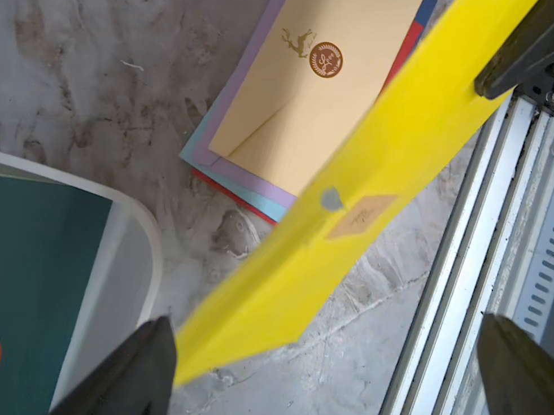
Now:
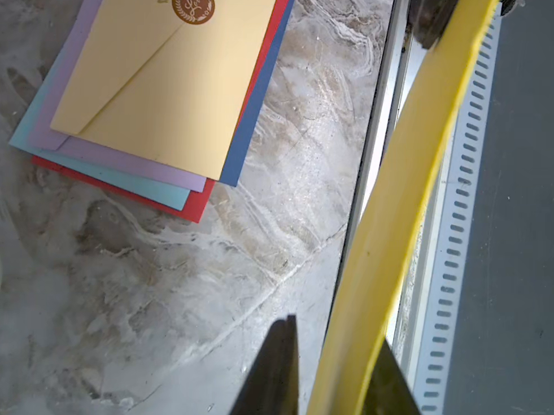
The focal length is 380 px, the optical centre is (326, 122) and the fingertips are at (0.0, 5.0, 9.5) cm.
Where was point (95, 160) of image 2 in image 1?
[235, 179]
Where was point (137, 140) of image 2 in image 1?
[268, 167]
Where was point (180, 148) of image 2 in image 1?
[298, 178]
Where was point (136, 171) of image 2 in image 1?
[263, 192]
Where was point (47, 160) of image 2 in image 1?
[201, 173]
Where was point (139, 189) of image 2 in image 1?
[262, 207]
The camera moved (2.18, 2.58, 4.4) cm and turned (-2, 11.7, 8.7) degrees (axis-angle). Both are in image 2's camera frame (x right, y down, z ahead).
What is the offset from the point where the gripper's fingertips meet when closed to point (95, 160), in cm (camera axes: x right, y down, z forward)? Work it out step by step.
In image 1: (235, 179)
Lens distortion: small
Without the rotation = (235, 179) rotated by (2, -11.7, -8.7) degrees = (158, 189)
Parallax in x = 158 - 95 = 63 px
Pixels from centre = 158 - 326 = -168 px
Depth = (focal length · move right - pixels from centre · move ahead) / parallax = (380 · 2.18 - (-168) · 4.4) / 63 = (828.4 - (-739.2)) / 63 = 1567.6 / 63 = 24.9 cm
Right of the camera ≈ -15.2 cm
Down from the camera ≈ 2.3 cm
Offset = (right, down, depth) - fingertips = (-15.2, 2.3, 24.9) - (0.0, 5.0, 9.5) = (-15.2, -2.7, 15.4) cm
Between the fingers? no
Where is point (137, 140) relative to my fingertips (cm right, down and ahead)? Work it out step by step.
In image 1: (268, 167)
Lens distortion: small
Without the rotation = (268, 167) rotated by (2, -11.7, -8.7) degrees = (193, 170)
Parallax in x = 193 - 137 = 56 px
Pixels from centre = 193 - 326 = -133 px
Depth = (focal length · move right - pixels from centre · move ahead) / parallax = (380 · 2.18 - (-133) · 4.4) / 56 = (828.4 - (-585.2)) / 56 = 1413.6 / 56 = 25.2 cm
Right of the camera = (x - centre x) · depth / focal length = (137 - 326) · 25.2 / 380 = -12.5 cm
Down from the camera = (y - centre y) · depth / focal length = (140 - 122) · 25.2 / 380 = 1.2 cm
Offset = (right, down, depth) - fingertips = (-12.5, 1.2, 25.2) - (0.0, 5.0, 9.5) = (-12.5, -3.8, 15.7) cm
Between the fingers? no
